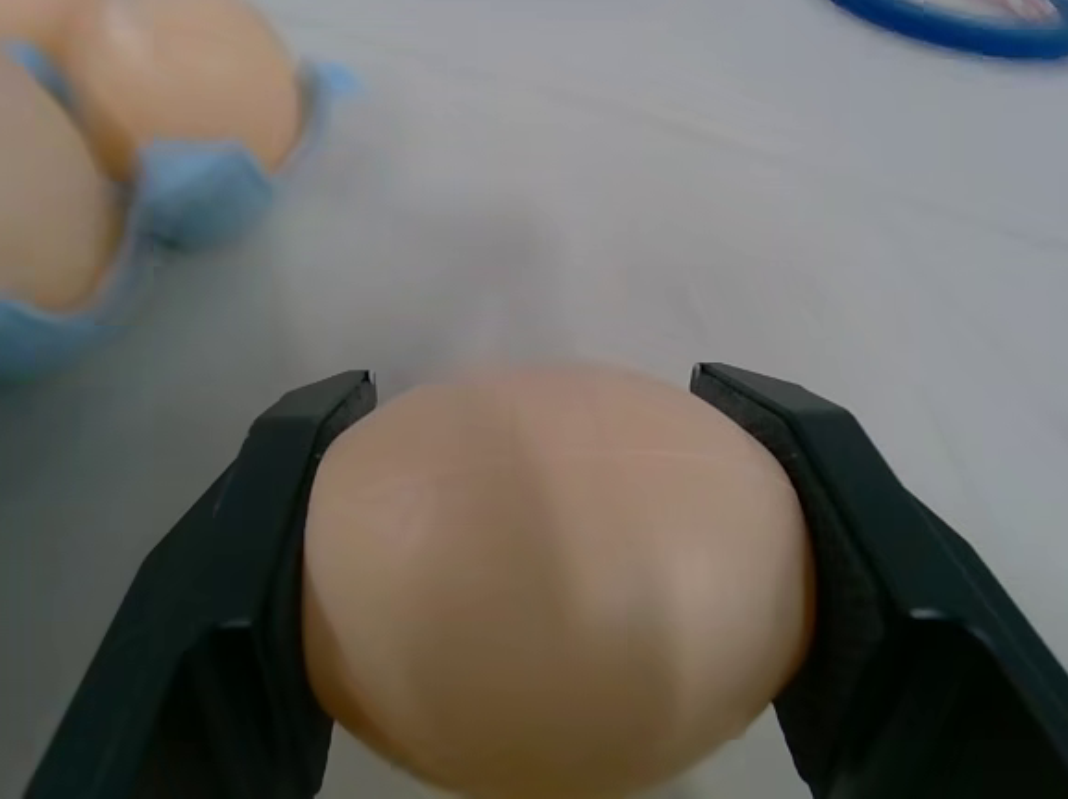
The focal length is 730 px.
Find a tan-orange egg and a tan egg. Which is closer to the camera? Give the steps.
Tan-orange egg: at (173, 60), depth ≈ 13.9 cm
Tan egg: at (559, 563), depth ≈ 5.9 cm
Compare the depths: 5.9 < 13.9
Answer: tan egg
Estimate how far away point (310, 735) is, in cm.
6.3
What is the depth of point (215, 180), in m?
0.138
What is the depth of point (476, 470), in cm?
6.4
